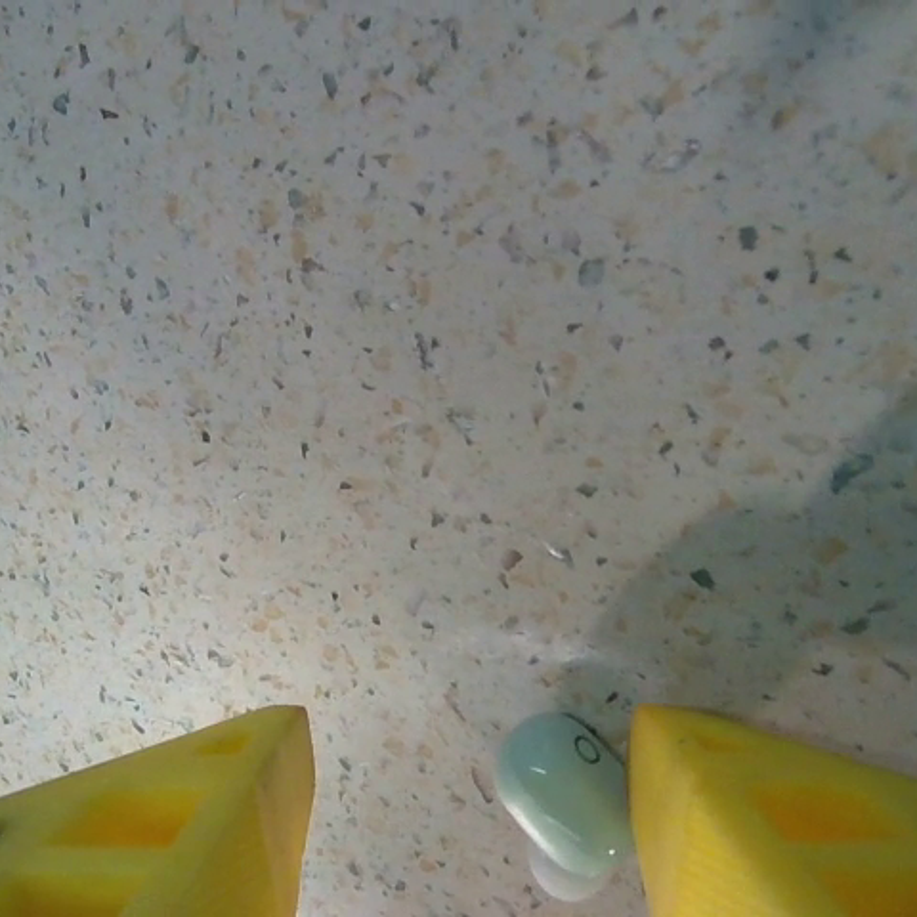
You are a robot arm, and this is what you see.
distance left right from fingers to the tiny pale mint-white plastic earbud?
1.2 centimetres to the right
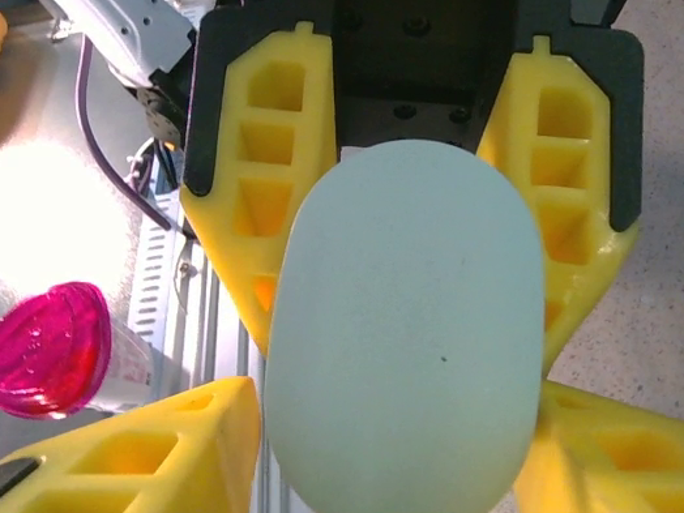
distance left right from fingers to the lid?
24.1 centimetres to the left
